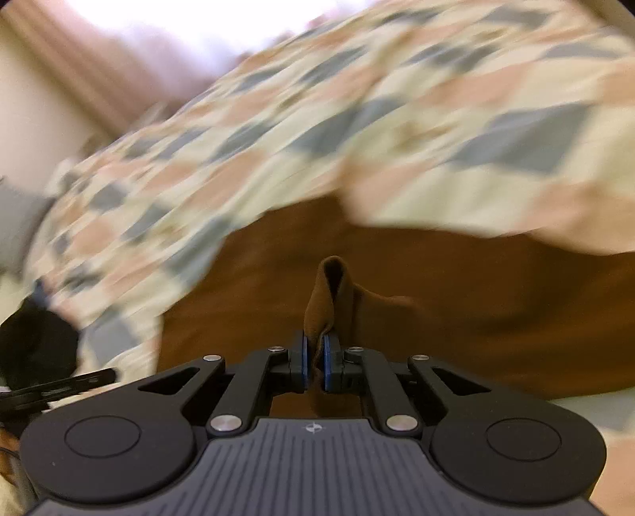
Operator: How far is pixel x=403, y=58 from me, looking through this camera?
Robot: Around 16 inches.
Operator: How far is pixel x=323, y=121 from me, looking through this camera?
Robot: Around 15 inches.
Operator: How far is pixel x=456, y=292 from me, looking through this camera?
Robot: Around 8 inches.
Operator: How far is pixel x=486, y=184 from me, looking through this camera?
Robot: Around 9 inches.
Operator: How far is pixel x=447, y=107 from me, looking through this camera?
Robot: Around 12 inches.
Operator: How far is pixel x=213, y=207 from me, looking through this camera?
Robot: Around 16 inches.
